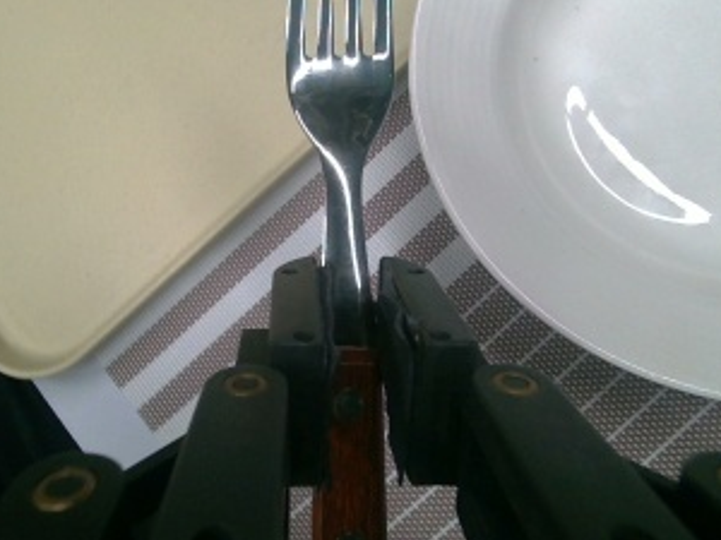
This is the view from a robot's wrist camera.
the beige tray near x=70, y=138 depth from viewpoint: 220 mm.
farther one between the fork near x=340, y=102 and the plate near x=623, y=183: The plate.
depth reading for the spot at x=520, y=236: 175 mm.
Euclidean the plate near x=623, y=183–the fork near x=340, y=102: 141 mm.
